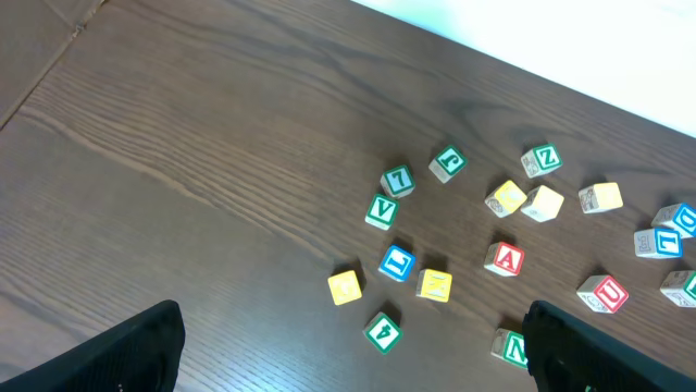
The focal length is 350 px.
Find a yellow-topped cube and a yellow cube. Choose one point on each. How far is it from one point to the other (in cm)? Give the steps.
Yellow-topped cube: pixel (506, 199), depth ≈ 41.0 cm
Yellow cube: pixel (344, 284), depth ≈ 38.2 cm
Gap in the image plane ≈ 20.9 cm
Depth gap = 41.0 − 38.2 = 2.8 cm
Straight-line distance = √(gap in the image plane² + depth gap²) = √(20.9² + 2.8²) = 21.1 cm
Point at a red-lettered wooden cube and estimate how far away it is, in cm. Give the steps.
Pixel: (603, 293)
Opposite edges: (591, 307), (615, 280)
Apparent size = √((615 − 591)² + (307 − 280)²) = 36 px
Real size ≈ 4.0 cm
Depth = focal length × real size ÷ apparent size = 350 × 4.0 ÷ 36 = 38.9 cm
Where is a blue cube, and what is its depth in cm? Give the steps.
Pixel: (399, 260)
Opposite edges: (384, 257), (410, 270)
Apparent size = √((410 − 384)² + (270 − 257)²) = 29 px
Real size ≈ 3.2 cm
Depth = focal length × real size ÷ apparent size = 350 × 3.2 ÷ 29 = 38.6 cm
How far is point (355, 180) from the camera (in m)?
0.443
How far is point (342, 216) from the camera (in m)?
0.431
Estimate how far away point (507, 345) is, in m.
0.370
